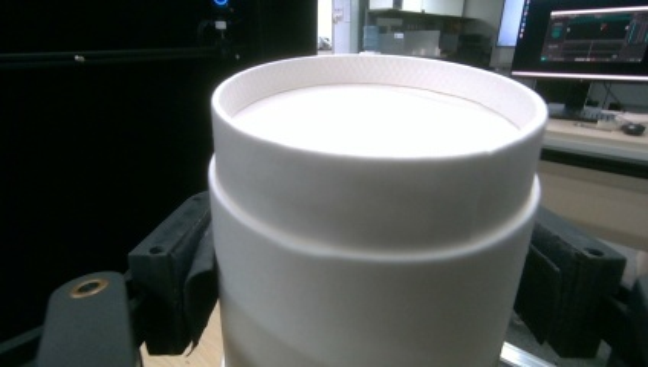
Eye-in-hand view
Guess how far the spot at (314,23) is from the lens.
4.4 feet
Does the gap between the lens and the spot at (156,167) exceed 5 feet? Yes or no?
No
Camera distance of the spot at (150,210)?
4.2 feet
Between the spot at (138,107) and the spot at (440,298), what's closest to the camera?
The spot at (440,298)
The spot at (552,198) nearer to the lens than the spot at (197,303)? Yes or no?
No
What's the 3D distance the spot at (197,303) to the spot at (138,107)?
4.3 feet
Based on this photo, what's the distance between the spot at (440,298) and the spot at (156,167)?
4.5 feet
